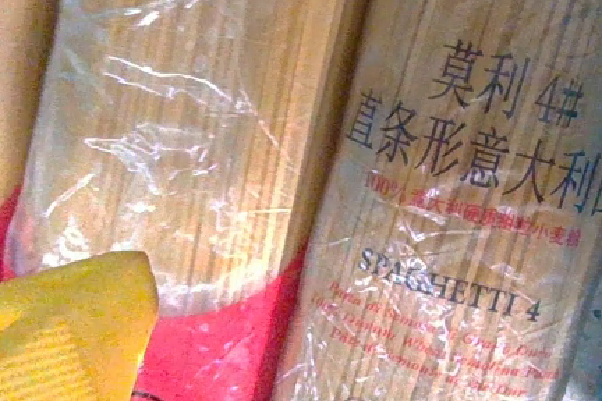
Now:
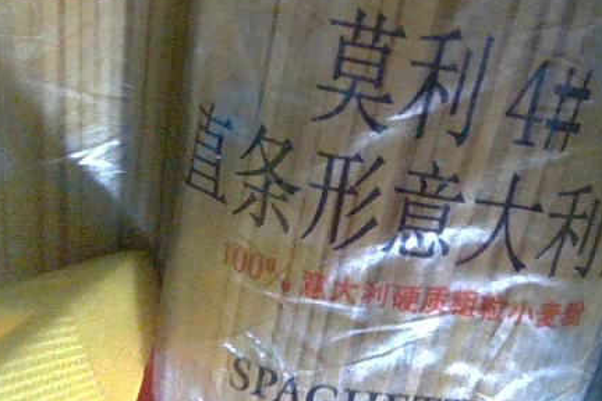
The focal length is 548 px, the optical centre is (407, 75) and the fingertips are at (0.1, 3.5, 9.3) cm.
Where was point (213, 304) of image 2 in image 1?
[354, 213]
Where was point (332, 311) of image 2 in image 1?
[427, 217]
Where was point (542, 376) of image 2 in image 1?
[553, 281]
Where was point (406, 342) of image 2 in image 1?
[469, 243]
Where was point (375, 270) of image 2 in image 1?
[455, 192]
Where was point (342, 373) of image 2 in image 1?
[428, 261]
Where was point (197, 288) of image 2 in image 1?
[345, 204]
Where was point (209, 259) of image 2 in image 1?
[356, 184]
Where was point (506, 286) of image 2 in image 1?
[532, 211]
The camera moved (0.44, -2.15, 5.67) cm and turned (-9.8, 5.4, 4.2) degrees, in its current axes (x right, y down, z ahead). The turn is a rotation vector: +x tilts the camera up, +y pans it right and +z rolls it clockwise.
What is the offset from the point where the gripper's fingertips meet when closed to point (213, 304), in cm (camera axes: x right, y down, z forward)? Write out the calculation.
Same point in image 1: (354, 213)
Lens distortion: small
Corrected for the turn = (354, 213) rotated by (9.8, -5.4, -4.2) degrees = (310, 123)
Parallax in y = 123 - 304 = -181 px
Pixels from centre = 123 - 75 = 48 px
Depth = (focal length * move down - pixels from centre * move ahead) / parallax = (548 * (-2.15) - 48 * 5.67) / (-181) = (-1178.2 - 272.16) / (-181) = -1450.36 / (-181) = 8.0 cm
Right of the camera = (x - centre x) * depth / focal length = (213 - 407) * 8.0 / 548 = -2.8 cm
Down from the camera = (y - centre y) * depth / focal length = (304 - 75) * 8.0 / 548 = 3.3 cm
Offset = (right, down, depth) - fingertips = (-2.8, 3.3, 8.0) - (0.1, 3.5, 9.3) = (-2.9, -0.2, -1.3) cm
If I closed now, would that point be between the fingertips? maybe
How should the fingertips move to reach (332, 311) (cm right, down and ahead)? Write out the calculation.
Same point in image 1: (427, 217)
Lens distortion: small
Corrected for the turn = (427, 217) rotated by (9.8, -5.4, -4.2) degrees = (382, 120)
Parallax in y = 120 - 311 = -191 px
Pixels from centre = 120 - 75 = 45 px
Depth = (focal length * move down - pixels from centre * move ahead) / parallax = (548 * (-2.15) - 45 * 5.67) / (-191) = (-1178.2 - 255.15) / (-191) = -1433.35 / (-191) = 7.5 cm
Right of the camera = (x - centre x) * depth / focal length = (332 - 407) * 7.5 / 548 = -1.0 cm
Down from the camera = (y - centre y) * depth / focal length = (311 - 75) * 7.5 / 548 = 3.2 cm
Offset = (right, down, depth) - fingertips = (-1.0, 3.2, 7.5) - (0.1, 3.5, 9.3) = (-1.1, -0.3, -1.8) cm
If I closed now, would that point be between the fingertips? yes
